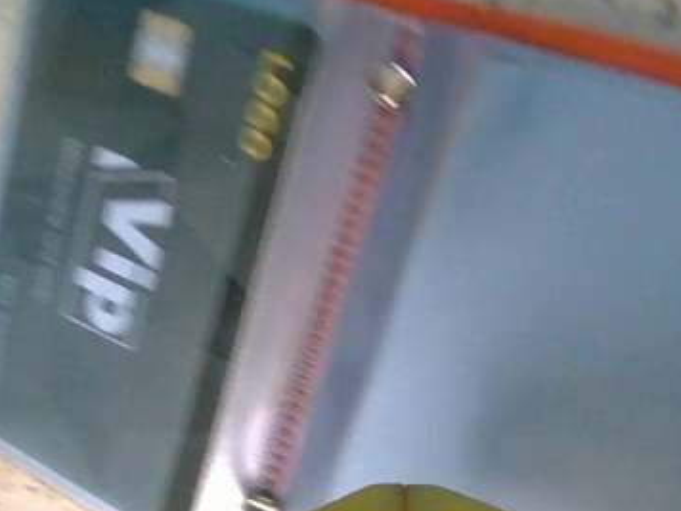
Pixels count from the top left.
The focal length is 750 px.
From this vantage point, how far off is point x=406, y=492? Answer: 87 mm
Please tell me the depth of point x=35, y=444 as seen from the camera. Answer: 138 mm
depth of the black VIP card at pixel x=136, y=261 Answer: 123 mm
